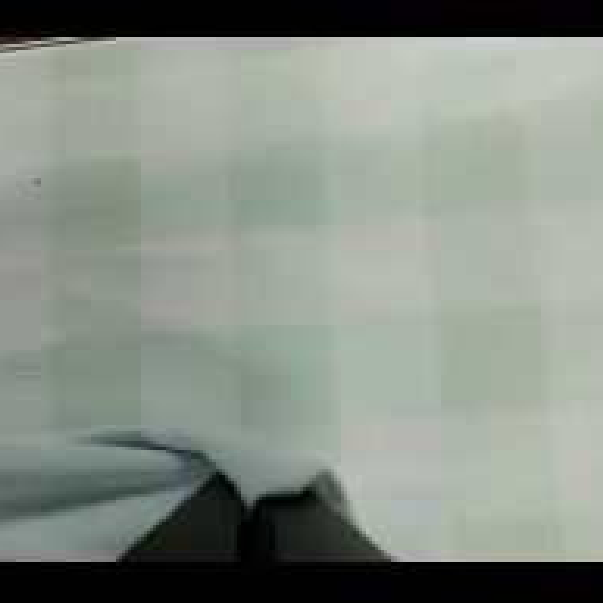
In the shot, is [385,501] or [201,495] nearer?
[201,495]

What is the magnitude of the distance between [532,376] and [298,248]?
10.2cm

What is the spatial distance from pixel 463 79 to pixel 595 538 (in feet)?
0.60

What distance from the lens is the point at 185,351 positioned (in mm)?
284

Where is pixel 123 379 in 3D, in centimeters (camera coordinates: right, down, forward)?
(-7.2, 3.1, 28.3)

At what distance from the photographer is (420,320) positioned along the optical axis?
0.923 feet

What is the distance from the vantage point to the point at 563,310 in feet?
0.92

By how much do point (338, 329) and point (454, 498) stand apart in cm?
7.6

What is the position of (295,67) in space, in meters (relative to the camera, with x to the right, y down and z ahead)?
(-0.003, -0.098, 0.306)

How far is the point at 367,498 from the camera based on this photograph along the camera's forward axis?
0.27 m

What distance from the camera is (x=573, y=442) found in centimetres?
26.9

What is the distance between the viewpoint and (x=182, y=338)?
285 mm

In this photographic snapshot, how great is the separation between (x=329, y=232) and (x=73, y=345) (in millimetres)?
114

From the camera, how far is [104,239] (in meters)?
0.29

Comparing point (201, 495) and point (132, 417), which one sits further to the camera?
point (132, 417)

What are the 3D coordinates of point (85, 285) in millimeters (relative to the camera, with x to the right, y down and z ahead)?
(-89, -7, 291)

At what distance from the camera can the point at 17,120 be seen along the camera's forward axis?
0.31 m

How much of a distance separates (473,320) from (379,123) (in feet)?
0.29

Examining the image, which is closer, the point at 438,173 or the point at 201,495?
the point at 201,495

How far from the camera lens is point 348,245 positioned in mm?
289

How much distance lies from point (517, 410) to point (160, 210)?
0.16m
